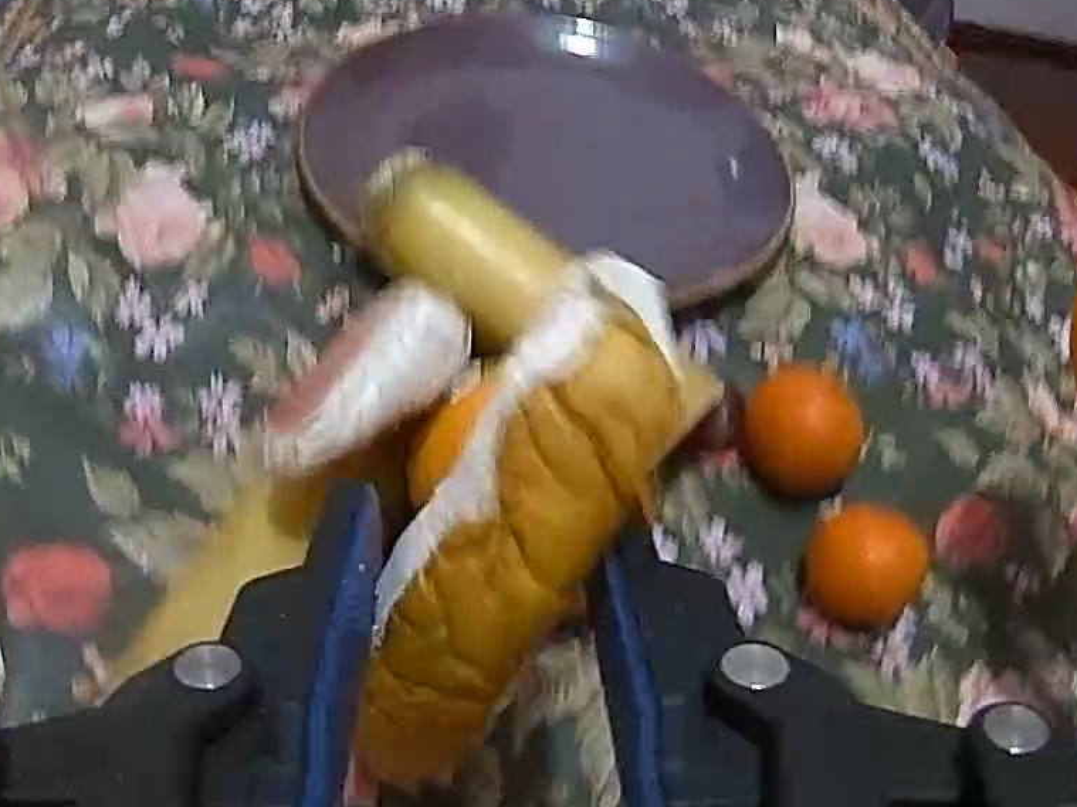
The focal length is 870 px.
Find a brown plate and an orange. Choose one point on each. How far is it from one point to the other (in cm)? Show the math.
Brown plate: at (582, 124), depth ≈ 36.7 cm
Orange: at (866, 553), depth ≈ 19.9 cm
Gap across the image ≈ 14.7 cm
Depth gap = 36.7 - 19.9 = 16.8 cm
Distance = √(gap across the image² + depth gap²) = √(14.7² + 16.8²) = 22.3 cm
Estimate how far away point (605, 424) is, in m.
0.107
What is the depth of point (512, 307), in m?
0.231
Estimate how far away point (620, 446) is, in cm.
10.6
